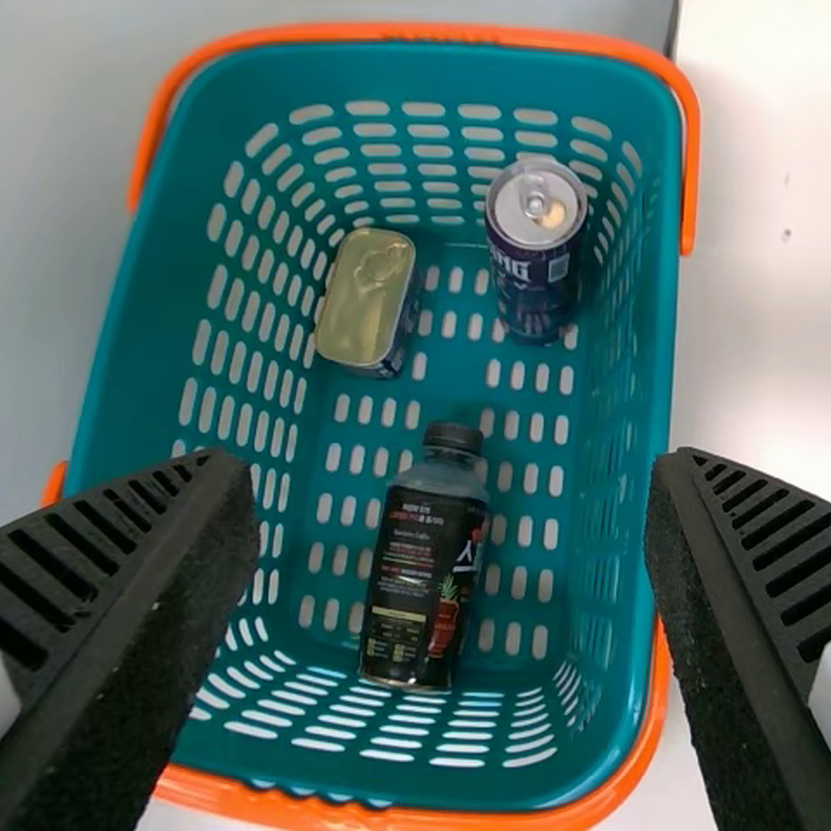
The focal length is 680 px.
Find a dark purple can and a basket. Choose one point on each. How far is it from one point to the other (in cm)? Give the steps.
Dark purple can: at (537, 203), depth ≈ 36.7 cm
Basket: at (310, 134), depth ≈ 42.3 cm
Offset across the image ≈ 15.2 cm
Depth offset = 42.3 - 36.7 = 5.6 cm
Straight-line distance = √(offset across the image² + depth offset²) = √(15.2² + 5.6²) = 16.2 cm
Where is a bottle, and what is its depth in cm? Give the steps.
Pixel: (433, 528)
Edge pixels: (404, 687), (452, 423)
Size in pixels = √((452 - 404)² + (687 - 423)²) = 268 px
Real size ≈ 16.2 cm
Depth = focal length × real size / size in pixels = 680 × 16.2 / 268 = 41.1 cm
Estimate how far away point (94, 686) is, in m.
0.07
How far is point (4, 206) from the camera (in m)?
0.47
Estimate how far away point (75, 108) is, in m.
0.48
